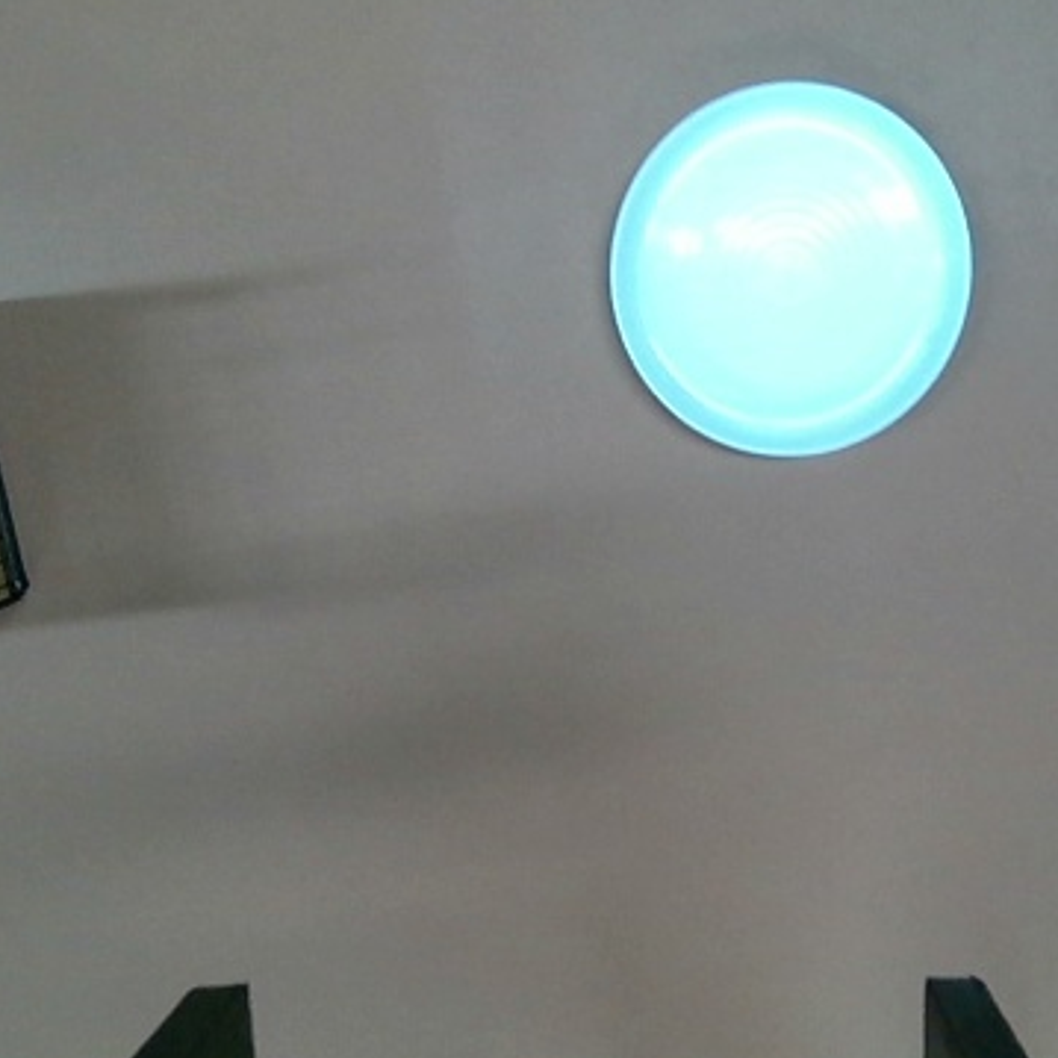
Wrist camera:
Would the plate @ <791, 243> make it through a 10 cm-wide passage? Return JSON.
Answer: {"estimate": false}
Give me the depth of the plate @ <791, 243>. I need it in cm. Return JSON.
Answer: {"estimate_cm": 59.3}
